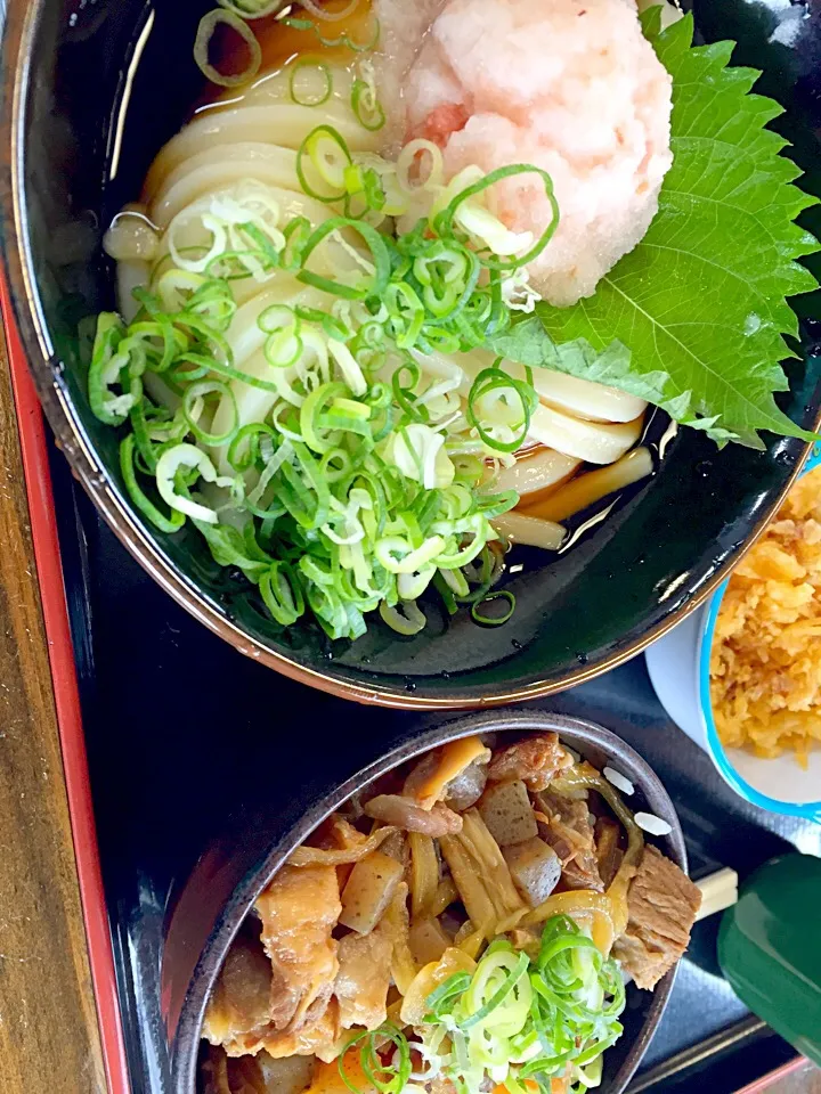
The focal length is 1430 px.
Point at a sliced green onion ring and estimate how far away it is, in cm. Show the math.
Pixel: (485, 185)
Edge pixels: (436, 215), (558, 211)
Apparent span = √((558 - 436)² + (215 - 211)²) = 122 px
True span ≈ 2.5 cm
Distance from the camera = focal length × true span / apparent span = 1430 × 2.5 / 122 = 29.3 cm
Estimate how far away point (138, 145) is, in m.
0.314
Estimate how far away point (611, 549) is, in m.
0.355
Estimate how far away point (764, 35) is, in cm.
33.1
